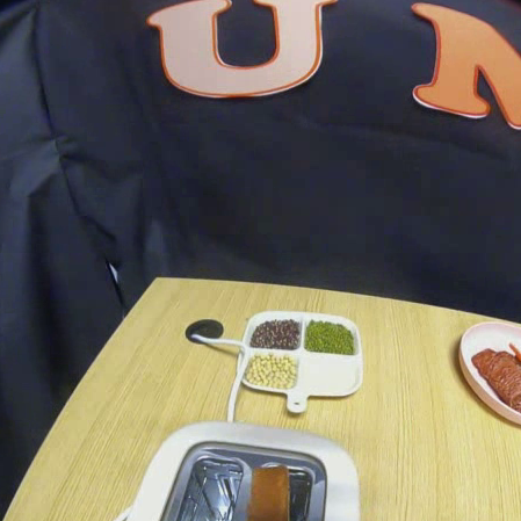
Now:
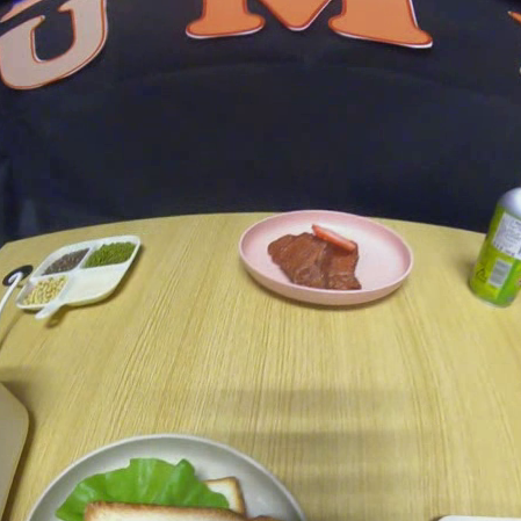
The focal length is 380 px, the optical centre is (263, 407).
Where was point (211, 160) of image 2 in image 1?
[395, 240]
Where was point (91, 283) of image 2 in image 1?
[325, 373]
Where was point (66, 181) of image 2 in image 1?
[224, 222]
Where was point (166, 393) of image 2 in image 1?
[440, 501]
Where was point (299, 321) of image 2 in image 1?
[513, 440]
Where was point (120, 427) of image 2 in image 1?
out of view
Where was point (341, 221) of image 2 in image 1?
out of view
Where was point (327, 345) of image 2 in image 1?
out of view
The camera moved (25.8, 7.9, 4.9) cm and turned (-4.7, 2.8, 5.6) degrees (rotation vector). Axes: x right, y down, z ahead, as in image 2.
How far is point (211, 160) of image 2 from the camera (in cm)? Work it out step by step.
Match in image 1: (395, 240)
Lens distortion: too large to triangulate
Depth by eye ≈ 51.6 cm
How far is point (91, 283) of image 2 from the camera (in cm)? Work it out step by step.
Match in image 1: (325, 373)
Lens distortion: too large to triangulate
Depth by eye ≈ 40.4 cm
